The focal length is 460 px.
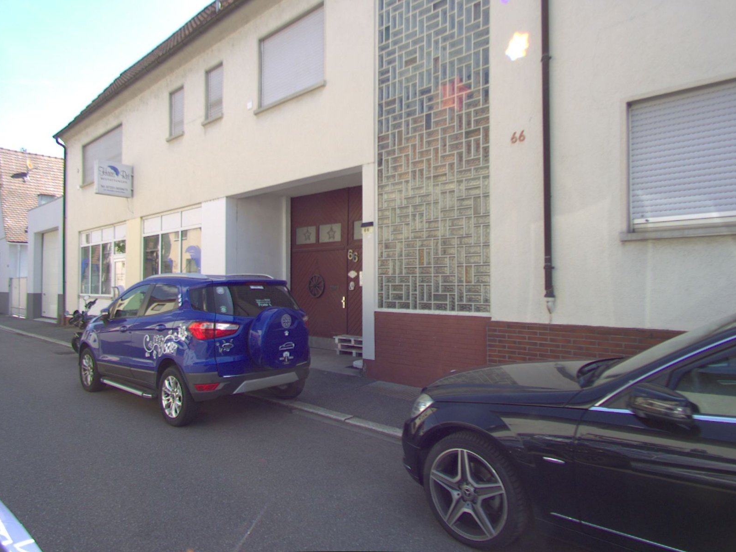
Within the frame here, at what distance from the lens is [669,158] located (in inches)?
185

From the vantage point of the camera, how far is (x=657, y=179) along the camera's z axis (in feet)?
15.7

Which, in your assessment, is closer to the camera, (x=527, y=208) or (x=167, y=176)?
(x=527, y=208)

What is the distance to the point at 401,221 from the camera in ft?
22.5

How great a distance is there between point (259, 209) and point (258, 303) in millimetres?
5279

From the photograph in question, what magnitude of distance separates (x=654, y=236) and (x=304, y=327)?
3.74m

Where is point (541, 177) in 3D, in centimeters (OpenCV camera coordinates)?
(202, -111, 543)

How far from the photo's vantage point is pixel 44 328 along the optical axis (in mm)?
15989

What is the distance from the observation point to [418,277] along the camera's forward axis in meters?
6.73

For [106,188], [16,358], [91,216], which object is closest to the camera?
[16,358]

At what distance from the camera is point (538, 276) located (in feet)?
17.9

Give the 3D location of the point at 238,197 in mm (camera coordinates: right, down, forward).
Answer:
(-2850, -1685, 9962)

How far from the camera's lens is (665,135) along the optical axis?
4.75 m

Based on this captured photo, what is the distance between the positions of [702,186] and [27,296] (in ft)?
78.8

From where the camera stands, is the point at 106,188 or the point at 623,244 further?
the point at 106,188

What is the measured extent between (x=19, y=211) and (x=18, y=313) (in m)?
6.35

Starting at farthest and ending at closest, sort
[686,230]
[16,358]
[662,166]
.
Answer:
[16,358], [662,166], [686,230]

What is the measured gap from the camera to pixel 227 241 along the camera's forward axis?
985 centimetres

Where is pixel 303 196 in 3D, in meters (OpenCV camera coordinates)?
(-1.56, -1.86, 10.96)

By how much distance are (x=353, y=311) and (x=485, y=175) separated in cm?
457

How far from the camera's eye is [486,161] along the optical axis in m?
5.95

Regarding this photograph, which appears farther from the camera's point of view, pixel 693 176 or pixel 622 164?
pixel 622 164

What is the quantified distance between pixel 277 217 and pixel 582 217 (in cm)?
737
